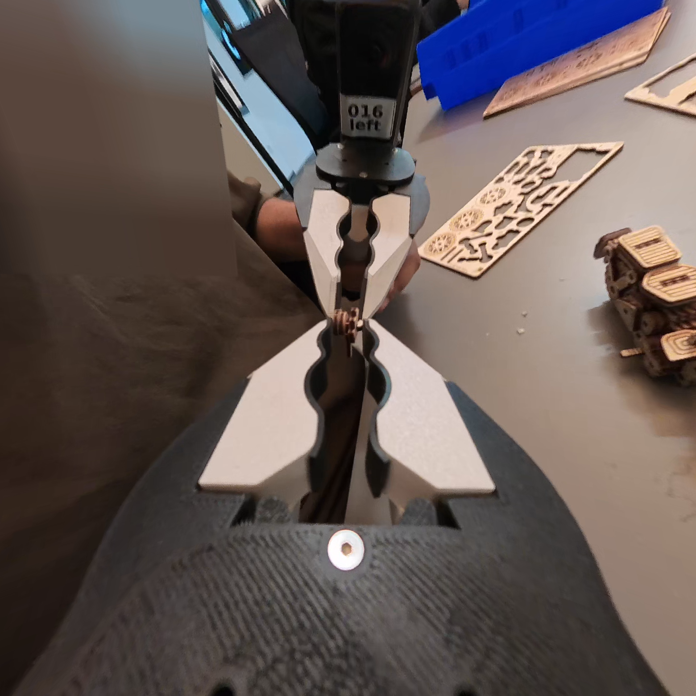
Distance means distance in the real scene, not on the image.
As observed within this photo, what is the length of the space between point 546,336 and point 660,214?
4.51 inches

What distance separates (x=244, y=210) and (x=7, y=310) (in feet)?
0.88

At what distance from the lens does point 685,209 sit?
0.616 ft

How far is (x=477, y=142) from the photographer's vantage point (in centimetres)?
38.6

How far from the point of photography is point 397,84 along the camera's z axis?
185mm

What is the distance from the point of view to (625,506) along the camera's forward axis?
127 millimetres

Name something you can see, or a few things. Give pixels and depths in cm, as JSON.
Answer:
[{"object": "grey table", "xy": [527, 395], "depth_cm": 17.5}, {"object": "half-built wooden model", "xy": [655, 297], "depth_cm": 13.2}, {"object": "blue bin", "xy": [527, 41], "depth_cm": 38.9}, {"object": "punched part sheet", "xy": [523, 207], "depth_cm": 27.0}]

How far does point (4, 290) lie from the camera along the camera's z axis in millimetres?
151

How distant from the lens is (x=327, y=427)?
0.24 metres

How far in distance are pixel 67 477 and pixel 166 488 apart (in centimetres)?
13.5

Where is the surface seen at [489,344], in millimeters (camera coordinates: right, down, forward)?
(101, -2, 208)

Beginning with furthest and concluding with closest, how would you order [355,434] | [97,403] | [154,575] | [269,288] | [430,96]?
[430,96], [269,288], [355,434], [97,403], [154,575]

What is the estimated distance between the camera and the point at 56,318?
0.542ft

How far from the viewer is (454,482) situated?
6.4cm

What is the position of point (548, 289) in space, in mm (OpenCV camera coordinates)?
(143, -42, 208)

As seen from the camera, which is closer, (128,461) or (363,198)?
(128,461)

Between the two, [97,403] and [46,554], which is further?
[97,403]
